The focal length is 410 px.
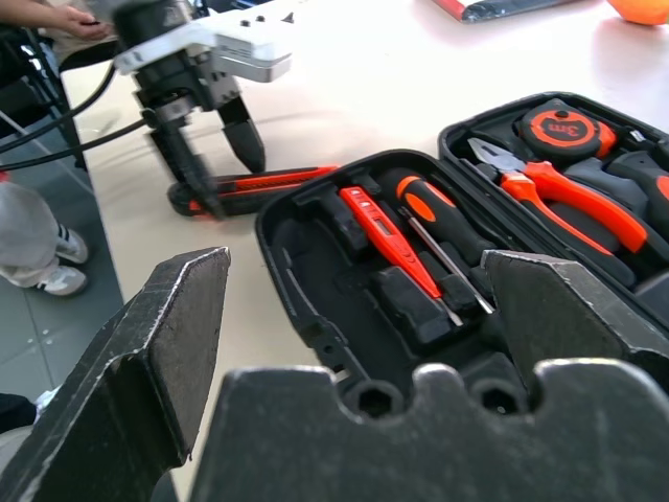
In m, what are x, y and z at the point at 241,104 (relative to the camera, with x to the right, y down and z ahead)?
(-0.062, -0.105, 0.299)

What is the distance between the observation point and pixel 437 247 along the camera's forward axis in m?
0.24

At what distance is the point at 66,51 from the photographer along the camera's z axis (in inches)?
40.62

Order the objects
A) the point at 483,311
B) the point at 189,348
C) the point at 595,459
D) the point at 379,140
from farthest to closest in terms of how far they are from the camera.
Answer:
1. the point at 379,140
2. the point at 483,311
3. the point at 189,348
4. the point at 595,459

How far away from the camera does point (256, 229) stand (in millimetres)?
255

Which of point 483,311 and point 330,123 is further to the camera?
point 330,123

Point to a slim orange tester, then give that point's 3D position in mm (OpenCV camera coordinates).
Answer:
[378, 227], at (30, -13, 251)

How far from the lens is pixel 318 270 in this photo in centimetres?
24.7

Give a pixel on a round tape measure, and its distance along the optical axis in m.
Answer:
[562,127], 0.291 m

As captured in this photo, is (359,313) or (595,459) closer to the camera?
(595,459)

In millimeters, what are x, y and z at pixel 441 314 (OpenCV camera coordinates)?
(57, 33, 210)

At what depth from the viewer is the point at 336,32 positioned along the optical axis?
0.48 meters

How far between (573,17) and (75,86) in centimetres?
54.3

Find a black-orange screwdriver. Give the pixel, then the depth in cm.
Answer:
[431, 206], 25.8 cm

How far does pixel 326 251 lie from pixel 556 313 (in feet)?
0.62

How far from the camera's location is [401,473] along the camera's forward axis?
0.04 meters

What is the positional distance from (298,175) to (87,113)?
0.868ft

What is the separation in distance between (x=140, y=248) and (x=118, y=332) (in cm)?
24.9

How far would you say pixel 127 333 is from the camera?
61 mm

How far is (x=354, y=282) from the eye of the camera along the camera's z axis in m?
0.24
